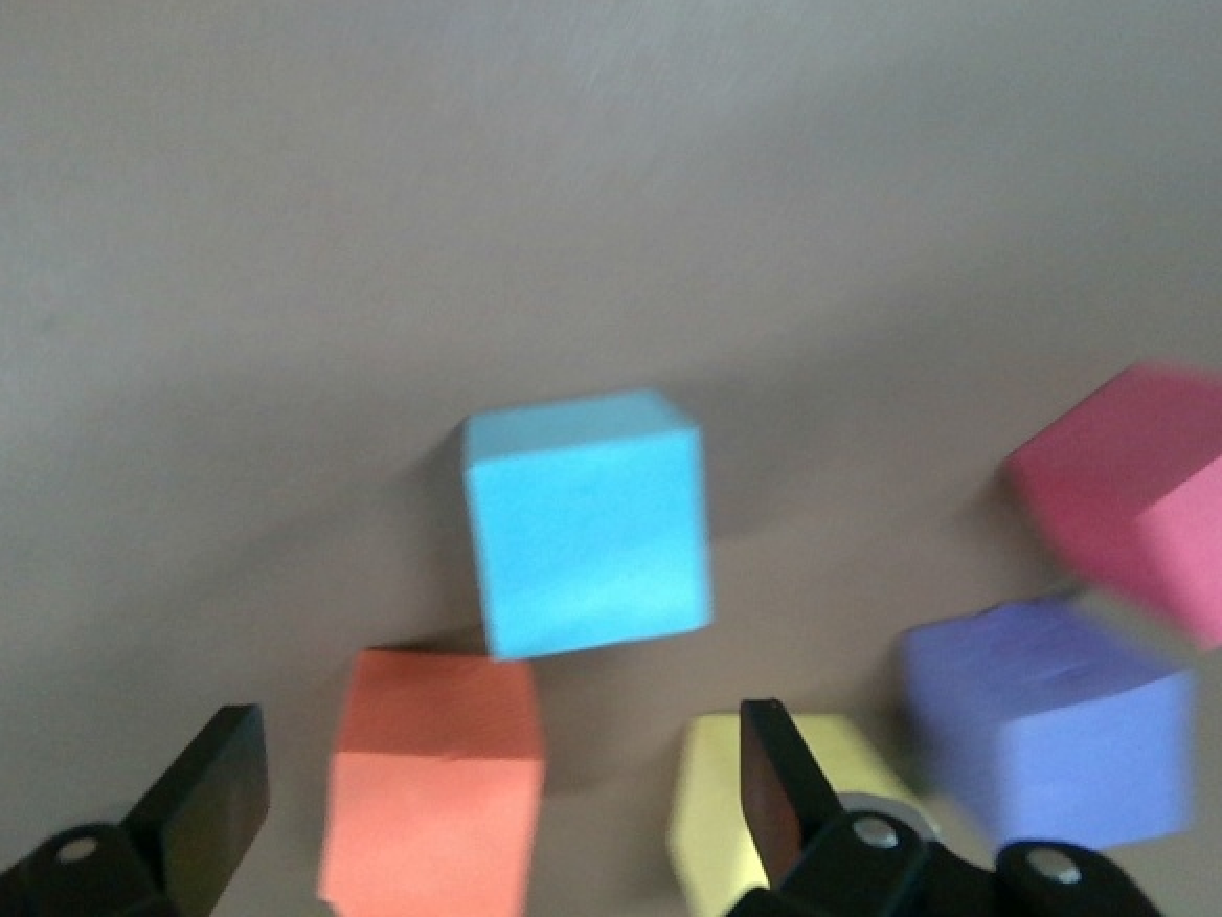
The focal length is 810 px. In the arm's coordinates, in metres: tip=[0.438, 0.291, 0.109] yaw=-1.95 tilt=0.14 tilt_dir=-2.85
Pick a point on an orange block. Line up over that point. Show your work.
Orange block: at (438, 758)
Spot straight below the gripper: (496, 595)
Error right in the picture ≈ -0.018 m
Error up in the picture ≈ -0.050 m
Picture right, in the arm's axes = (cos(yaw), sin(yaw)) = (cos(-1.95), sin(-1.95)) = (-0.370, -0.929)
Picture up, in the arm's axes = (-sin(yaw), cos(yaw)) = (0.929, -0.370)
Move = error right · picture right + error up · picture up = -0.018 · (-0.370, -0.929) + (-0.050) · (0.929, -0.370) = (-0.040, 0.035) m
Goal = tip + move = (0.438, 0.291) + (-0.040, 0.035) = (0.398, 0.326) m
Distance to move = √((-0.040)² + 0.035²) = 0.053 m
Already lined up (within 0.02 m)? 0.053 ≥ 0.02, so no
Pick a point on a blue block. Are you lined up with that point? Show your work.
Blue block: at (586, 493)
Spot straight below the gripper: (496, 595)
Error right in the picture ≈ 0.024 m
Error up in the picture ≈ 0.028 m
Picture right, in the arm's axes = (cos(yaw), sin(yaw)) = (cos(-1.95), sin(-1.95)) = (-0.370, -0.929)
Picture up, in the arm's axes = (-sin(yaw), cos(yaw)) = (0.929, -0.370)
Move = error right · picture right + error up · picture up = 0.024 · (-0.370, -0.929) + 0.028 · (0.929, -0.370) = (0.017, -0.033) m
Goal = tip + move = (0.438, 0.291) + (0.017, -0.033) = (0.455, 0.258) m
Distance to move = √(0.017² + (-0.033)²) = 0.037 m
Lined up (within 0.02 m)? 0.037 ≥ 0.02, so no
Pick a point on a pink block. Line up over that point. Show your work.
Pink block: at (1118, 482)
Spot straight below the gripper: (496, 595)
Error right in the picture ≈ 0.196 m
Error up in the picture ≈ 0.017 m
Picture right, in the arm's axes = (cos(yaw), sin(yaw)) = (cos(-1.95), sin(-1.95)) = (-0.370, -0.929)
Picture up, in the arm's axes = (-sin(yaw), cos(yaw)) = (0.929, -0.370)
Move = error right · picture right + error up · picture up = 0.196 · (-0.370, -0.929) + 0.017 · (0.929, -0.370) = (-0.057, -0.188) m
Goal = tip + move = (0.438, 0.291) + (-0.057, -0.188) = (0.381, 0.103) m
Distance to move = √((-0.057)² + (-0.188)²) = 0.196 m
Already lined up (within 0.02 m)? 0.196 ≥ 0.02, so no
